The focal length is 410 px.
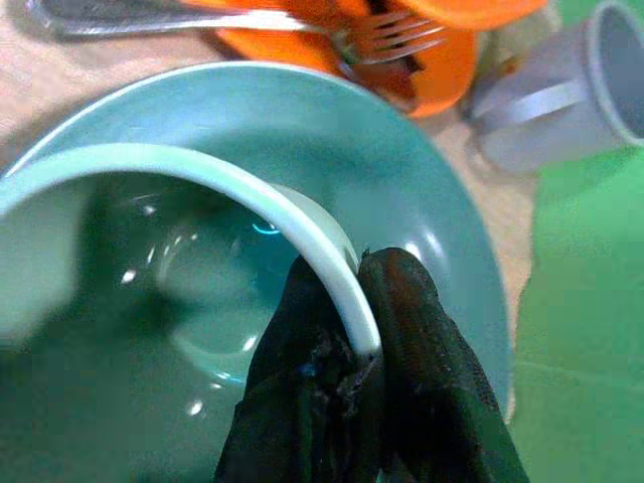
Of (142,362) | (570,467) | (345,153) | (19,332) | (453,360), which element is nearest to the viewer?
(453,360)

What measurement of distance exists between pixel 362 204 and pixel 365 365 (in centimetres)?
12.4

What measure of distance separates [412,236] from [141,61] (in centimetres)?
13.5

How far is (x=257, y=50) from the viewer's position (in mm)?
160

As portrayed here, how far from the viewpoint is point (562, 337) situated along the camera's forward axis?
0.773 ft

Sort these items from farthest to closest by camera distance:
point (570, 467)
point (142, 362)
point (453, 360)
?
point (570, 467)
point (142, 362)
point (453, 360)

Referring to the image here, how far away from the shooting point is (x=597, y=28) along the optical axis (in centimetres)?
19.3

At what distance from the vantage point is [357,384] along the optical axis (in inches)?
2.47

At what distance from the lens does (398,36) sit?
199 millimetres

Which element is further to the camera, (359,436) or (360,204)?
(360,204)

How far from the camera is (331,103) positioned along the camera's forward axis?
0.520 ft

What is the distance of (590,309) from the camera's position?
9.03 inches

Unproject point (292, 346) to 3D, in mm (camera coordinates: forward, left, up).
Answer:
(63, 5, -17)

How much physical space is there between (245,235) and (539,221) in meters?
0.215

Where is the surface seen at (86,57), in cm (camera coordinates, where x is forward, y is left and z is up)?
(13.9, 8.3, 6.3)

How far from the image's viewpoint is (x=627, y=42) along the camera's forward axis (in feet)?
0.736

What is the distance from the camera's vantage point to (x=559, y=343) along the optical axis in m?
0.236

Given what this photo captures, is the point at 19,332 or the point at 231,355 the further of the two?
the point at 231,355

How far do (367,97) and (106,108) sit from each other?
3.75 inches

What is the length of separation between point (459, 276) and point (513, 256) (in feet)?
0.275

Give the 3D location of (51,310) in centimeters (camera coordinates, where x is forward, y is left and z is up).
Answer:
(10.1, 6.8, -1.7)

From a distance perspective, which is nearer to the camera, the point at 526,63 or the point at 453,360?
the point at 453,360

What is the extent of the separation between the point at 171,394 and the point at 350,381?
3.67 inches
